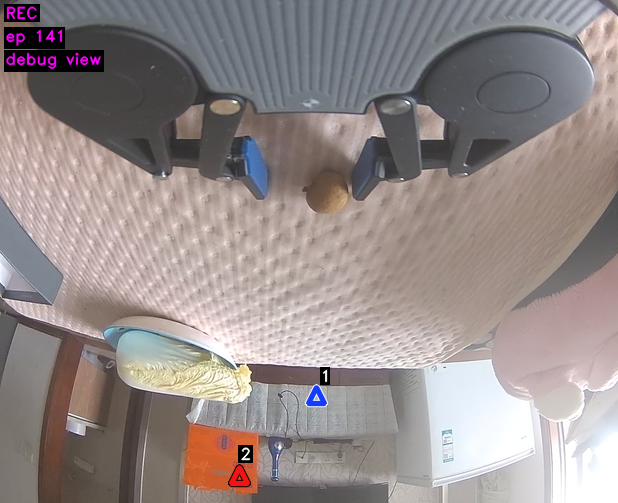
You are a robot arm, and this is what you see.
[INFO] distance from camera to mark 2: 1.217 m
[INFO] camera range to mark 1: 1.579 m
